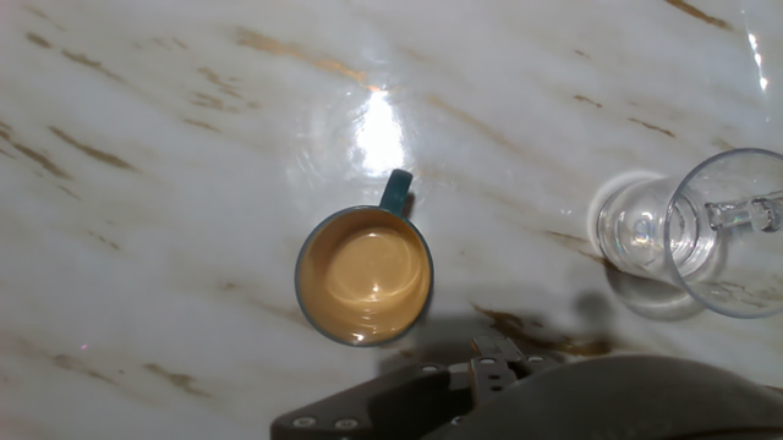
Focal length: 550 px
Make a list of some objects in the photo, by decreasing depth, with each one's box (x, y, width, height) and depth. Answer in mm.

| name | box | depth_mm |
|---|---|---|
| green mug | [295, 170, 138, 177] | 426 |
| clear wine glass | [596, 149, 187, 169] | 425 |

